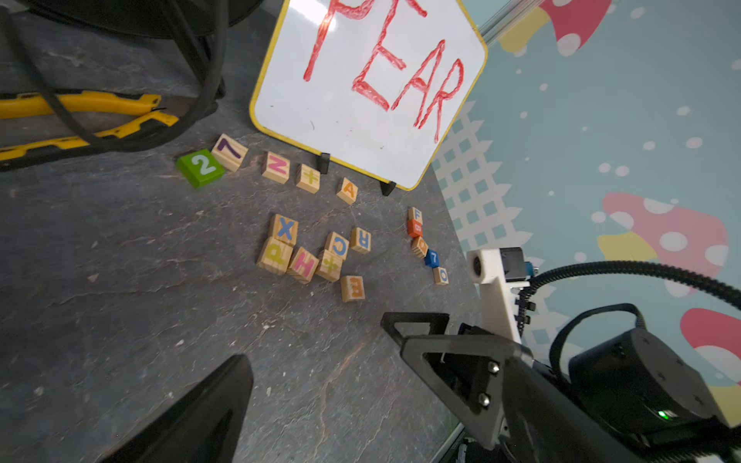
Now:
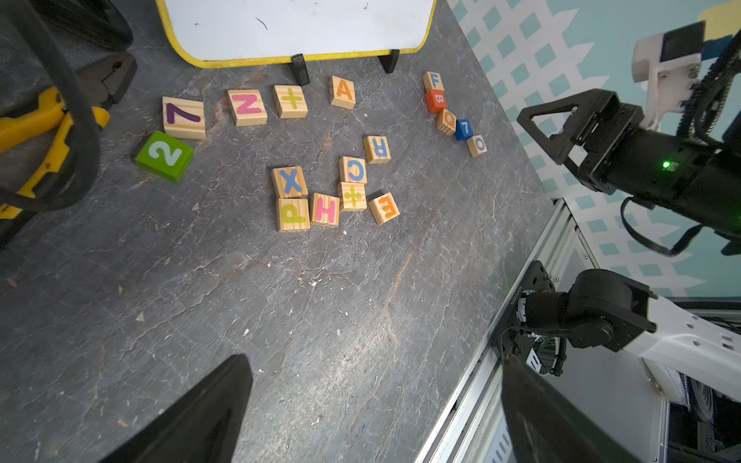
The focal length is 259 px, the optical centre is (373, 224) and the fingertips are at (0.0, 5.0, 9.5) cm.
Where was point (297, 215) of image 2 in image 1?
[279, 257]
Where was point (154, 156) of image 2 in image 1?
[194, 163]
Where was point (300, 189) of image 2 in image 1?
[290, 238]
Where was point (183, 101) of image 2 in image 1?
[235, 142]
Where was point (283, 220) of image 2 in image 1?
[265, 254]
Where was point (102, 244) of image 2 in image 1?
[108, 202]
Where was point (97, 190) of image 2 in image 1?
[133, 165]
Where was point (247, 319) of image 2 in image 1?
[188, 330]
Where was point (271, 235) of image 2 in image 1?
[248, 264]
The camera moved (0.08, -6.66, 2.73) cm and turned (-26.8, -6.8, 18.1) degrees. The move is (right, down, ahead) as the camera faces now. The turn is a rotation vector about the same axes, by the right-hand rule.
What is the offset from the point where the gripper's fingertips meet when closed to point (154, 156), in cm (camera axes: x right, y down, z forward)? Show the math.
Match in image 1: (194, 163)
Lens distortion: small
Corrected for the turn = (194, 163) rotated by (26.8, 6.8, -18.1) degrees = (178, 90)
Shift in y = 90 - 156 = -66 px
Pixels from centre = 90 - 224 = -134 px
Depth = (focal length × move down - pixels from centre × move ahead) / shift = (259 × (-6.66) - (-134) × 2.73) / (-66) = (-1724.94 - (-365.82)) / (-66) = -1359.12 / (-66) = 20.6 cm
Right of the camera ≈ -17.5 cm
Down from the camera ≈ -5.1 cm
Offset = (right, down, depth) - fingertips = (-17.5, -5.1, 20.6) - (0.0, 5.0, 9.5) = (-17.5, -10.1, 11.1) cm
Is that point where the fingertips would close? no
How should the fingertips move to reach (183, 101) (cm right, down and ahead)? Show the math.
Match in image 1: (235, 142)
Lens distortion: small
Corrected for the turn = (235, 142) rotated by (26.8, 6.8, -18.1) degrees = (201, 46)
Shift in y = 46 - 101 = -55 px
Pixels from centre = 46 - 224 = -178 px
Depth = (focal length × move down - pixels from centre × move ahead) / shift = (259 × (-6.66) - (-178) × 2.73) / (-55) = (-1724.94 - (-485.94)) / (-55) = -1239 / (-55) = 22.5 cm
Right of the camera ≈ -16.6 cm
Down from the camera ≈ -10.0 cm
Offset = (right, down, depth) - fingertips = (-16.6, -10.0, 22.5) - (0.0, 5.0, 9.5) = (-16.6, -15.0, 13.0) cm
Is that point where the fingertips would close? no
